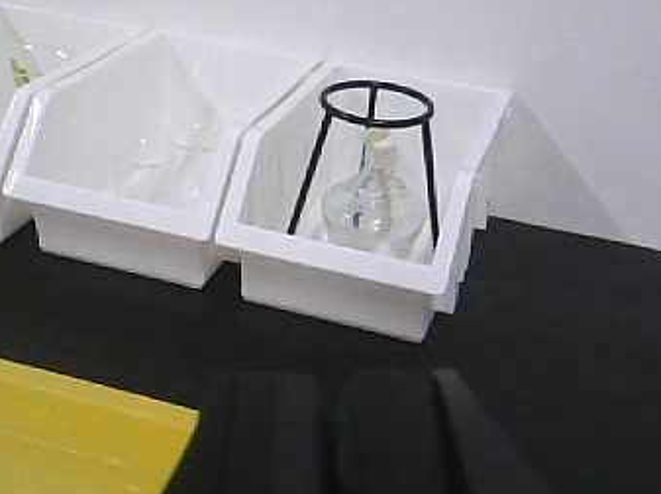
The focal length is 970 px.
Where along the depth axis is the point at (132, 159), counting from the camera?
~799 mm.
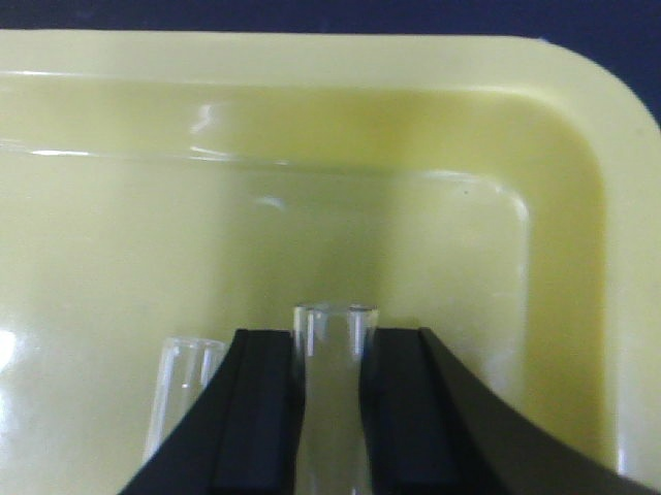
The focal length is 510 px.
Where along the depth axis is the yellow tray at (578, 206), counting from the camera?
~118 mm.
